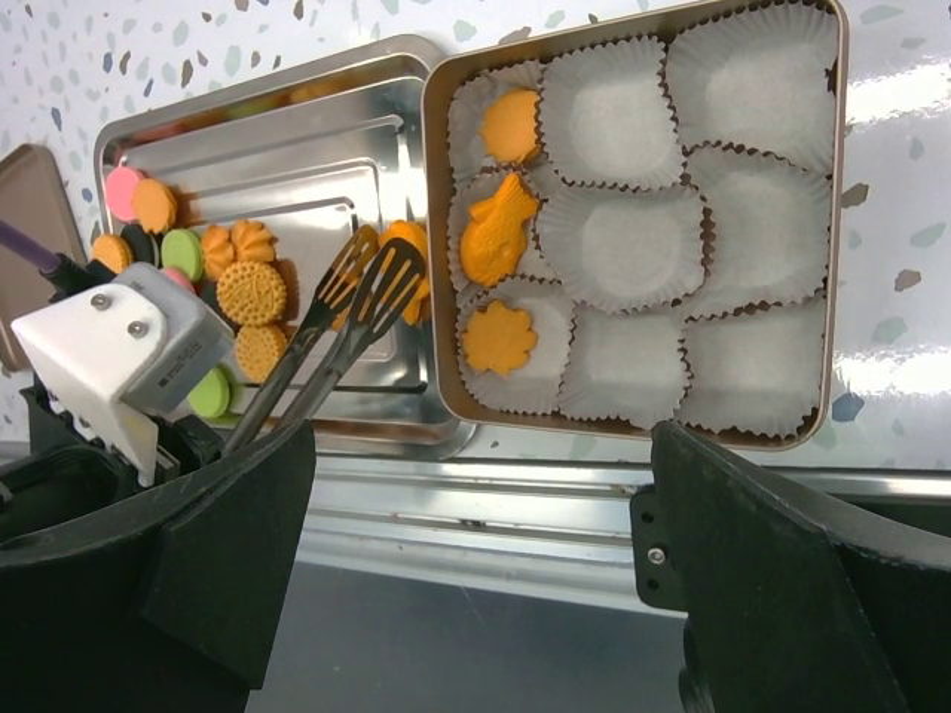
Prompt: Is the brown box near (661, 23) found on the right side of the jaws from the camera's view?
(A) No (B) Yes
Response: B

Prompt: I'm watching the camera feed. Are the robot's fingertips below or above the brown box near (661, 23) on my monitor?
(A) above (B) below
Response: B

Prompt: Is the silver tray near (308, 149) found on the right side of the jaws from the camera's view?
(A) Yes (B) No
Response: B

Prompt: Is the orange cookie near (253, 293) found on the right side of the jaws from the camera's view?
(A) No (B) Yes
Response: A

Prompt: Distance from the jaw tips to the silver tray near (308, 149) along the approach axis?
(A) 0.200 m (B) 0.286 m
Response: B

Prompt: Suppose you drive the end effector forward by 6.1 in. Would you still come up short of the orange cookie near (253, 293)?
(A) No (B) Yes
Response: B

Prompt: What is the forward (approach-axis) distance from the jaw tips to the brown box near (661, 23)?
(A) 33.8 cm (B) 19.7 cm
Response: B

